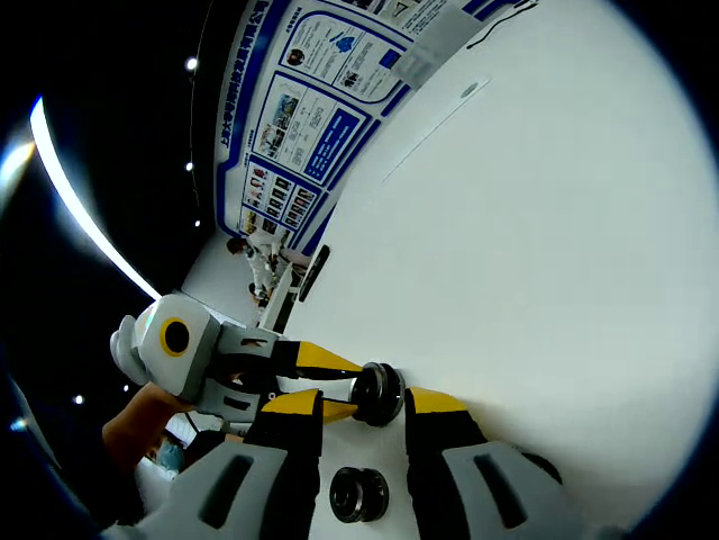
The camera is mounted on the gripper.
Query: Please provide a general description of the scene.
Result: A gripper with yellow-tipped black fingers is positioned over a large white surface, with another yellow-tipped gripper reaching in from the left. Dark, round, grooved objects are near the fingers. In the background, there are people and a wall display with blue and white panels, beneath a dark ceiling with bright lights.
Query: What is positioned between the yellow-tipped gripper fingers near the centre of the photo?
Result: A dark, round, grooved object
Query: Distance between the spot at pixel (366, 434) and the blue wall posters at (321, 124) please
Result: 2438 mm
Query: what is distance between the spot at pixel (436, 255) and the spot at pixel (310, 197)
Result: 2910 mm
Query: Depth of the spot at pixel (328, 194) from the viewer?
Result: 2731 mm
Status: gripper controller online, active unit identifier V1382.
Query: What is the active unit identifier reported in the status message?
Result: V1382
